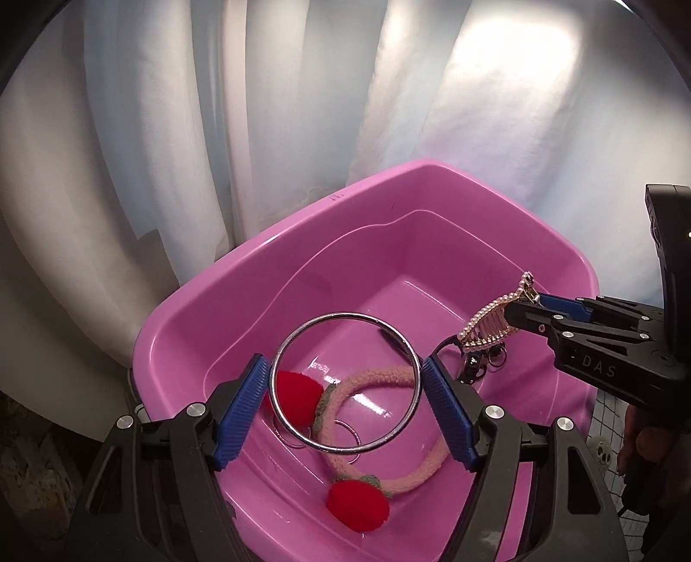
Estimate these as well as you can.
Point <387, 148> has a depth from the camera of 309 millimetres.
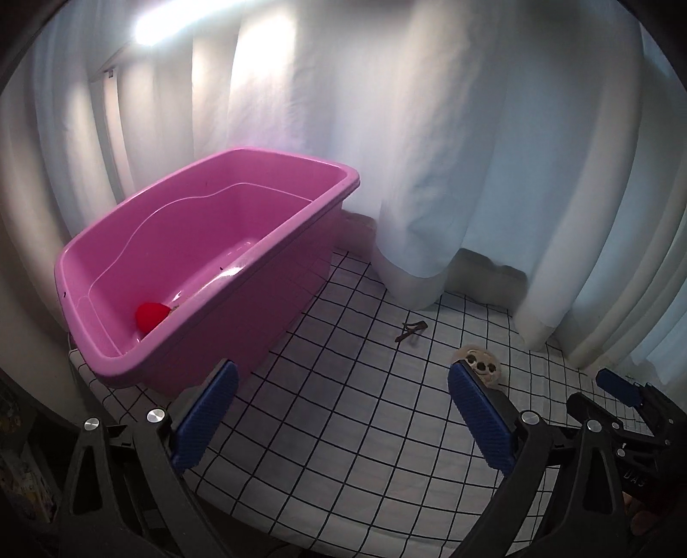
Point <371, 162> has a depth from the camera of 376 millimetres.
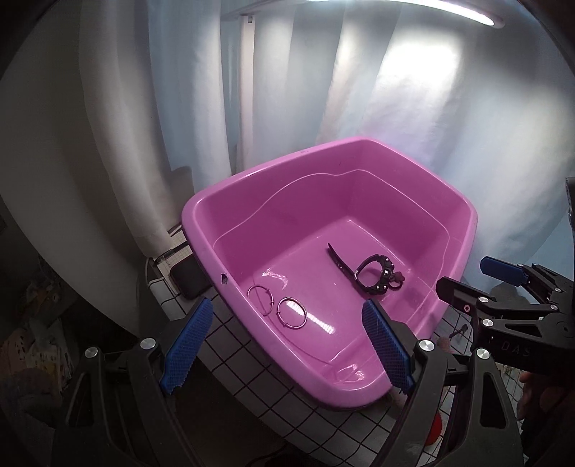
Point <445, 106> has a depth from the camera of 223 millimetres.
